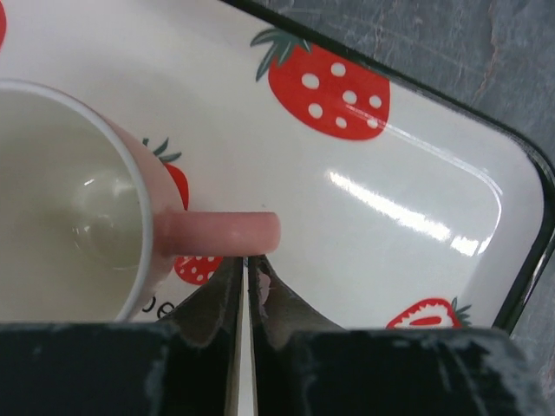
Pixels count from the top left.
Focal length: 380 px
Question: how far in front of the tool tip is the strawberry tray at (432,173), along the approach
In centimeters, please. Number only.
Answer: 5.9

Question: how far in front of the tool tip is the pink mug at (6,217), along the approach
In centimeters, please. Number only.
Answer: 1.0

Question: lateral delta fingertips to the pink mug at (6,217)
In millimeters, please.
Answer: 93 to the left

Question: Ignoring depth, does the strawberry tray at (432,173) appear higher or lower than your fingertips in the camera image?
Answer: higher

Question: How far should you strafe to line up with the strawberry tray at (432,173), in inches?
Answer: 3.9 to the right

